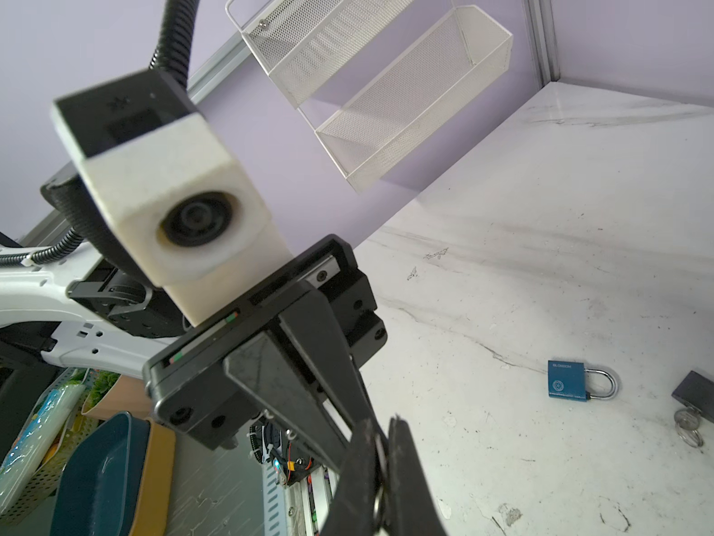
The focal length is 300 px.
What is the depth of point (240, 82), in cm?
50.5
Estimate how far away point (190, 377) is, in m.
0.11
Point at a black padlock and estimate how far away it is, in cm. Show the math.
Location: (701, 394)
Endpoints: (695, 409), (713, 381)
Apparent size = √((713 − 695)² + (409 − 381)²) = 33 px
True size ≈ 2.9 cm
Depth = focal length × true size / apparent size = 300 × 2.9 / 33 = 26.4 cm
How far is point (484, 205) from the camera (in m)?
0.55
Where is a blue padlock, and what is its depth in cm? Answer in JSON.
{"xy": [566, 374], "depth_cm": 33.1}
